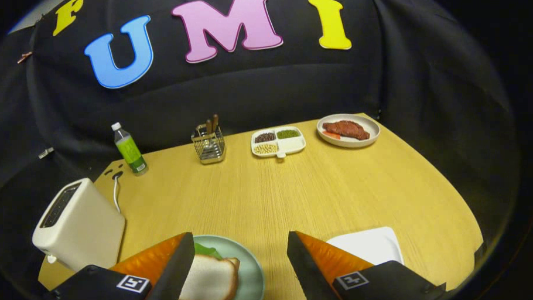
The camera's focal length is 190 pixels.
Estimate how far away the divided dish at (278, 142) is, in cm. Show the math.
Physical size: about 15.6 cm
Opposite edges: (250, 147), (304, 139)
Apparent size = sqrt((304 - 250)^2 + (147 - 139)^2) = 55 px
Depth = focal length * physical size / apparent size = 190 * 15.6 / 55 = 53.9 cm
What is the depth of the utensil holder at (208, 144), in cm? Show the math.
Physical size: about 9.3 cm
Opposite edges: (194, 148), (223, 138)
Apparent size = sqrt((223 - 194)^2 + (148 - 138)^2) = 31 px
Depth = focal length * physical size / apparent size = 190 * 9.3 / 31 = 57.0 cm
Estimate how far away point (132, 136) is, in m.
0.75
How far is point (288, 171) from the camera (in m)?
0.44
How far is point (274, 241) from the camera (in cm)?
29.4
